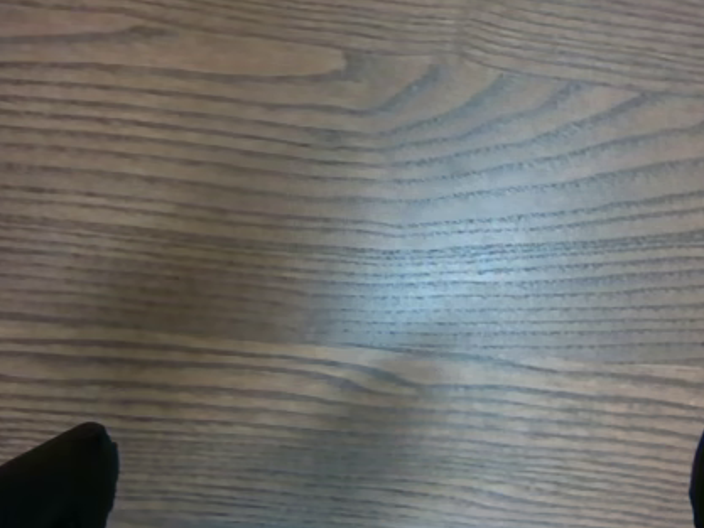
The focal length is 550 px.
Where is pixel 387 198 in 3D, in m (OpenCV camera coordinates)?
(0.015, -0.027, 0.229)

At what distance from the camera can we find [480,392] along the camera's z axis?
0.225 meters

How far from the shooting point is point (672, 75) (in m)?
0.235

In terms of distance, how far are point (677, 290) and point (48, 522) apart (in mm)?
239

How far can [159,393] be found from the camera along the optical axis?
22.3 centimetres

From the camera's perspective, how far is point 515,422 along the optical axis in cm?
22.4

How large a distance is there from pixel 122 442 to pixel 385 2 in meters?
0.210

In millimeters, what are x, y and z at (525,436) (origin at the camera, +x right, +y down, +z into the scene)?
(73, 72, 224)

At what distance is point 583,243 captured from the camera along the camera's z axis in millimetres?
229

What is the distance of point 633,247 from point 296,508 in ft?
0.588

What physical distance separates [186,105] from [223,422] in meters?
0.129

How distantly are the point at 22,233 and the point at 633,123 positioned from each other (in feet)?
0.851

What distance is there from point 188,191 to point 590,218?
169 mm

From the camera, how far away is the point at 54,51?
9.07 inches

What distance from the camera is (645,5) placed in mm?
236

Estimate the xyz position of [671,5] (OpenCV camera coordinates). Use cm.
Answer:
(14.6, -11.8, 23.6)

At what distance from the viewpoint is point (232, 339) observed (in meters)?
0.224

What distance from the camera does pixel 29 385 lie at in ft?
0.729
